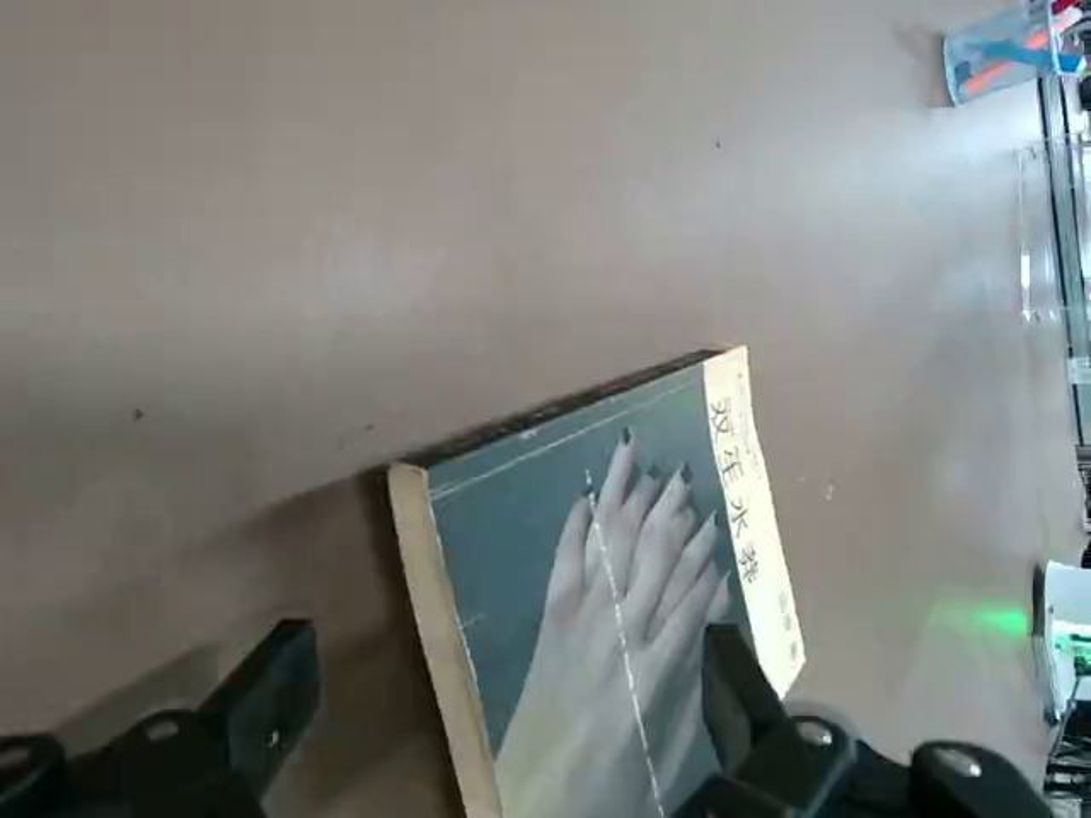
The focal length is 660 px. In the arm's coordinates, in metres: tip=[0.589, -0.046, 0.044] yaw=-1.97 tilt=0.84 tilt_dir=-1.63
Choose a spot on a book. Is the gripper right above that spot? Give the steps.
Book: pixel (577, 535)
Spot straight below the gripper: (482, 626)
Gap right in the picture ≈ 0.041 m
Gap up in the picture ≈ 0.021 m
Picture right, in the arm's axes = (cos(yaw), sin(yaw)) = (cos(-1.97), sin(-1.97)) = (-0.389, -0.921)
Picture up, in the arm's axes = (-sin(yaw), cos(yaw)) = (0.921, -0.389)
Move = gap right * picture right + gap up * picture up = 0.041 * (-0.389, -0.921) + 0.021 * (0.921, -0.389) = (0.003, -0.046) m
Goal = tip + move = (0.589, -0.046) + (0.003, -0.046) = (0.592, -0.092) m
Length of the move = sqrt(0.003^2 + (-0.046)^2) = 0.046 m
Lined up (within 0.02 m)? 0.046 >= 0.02, so no
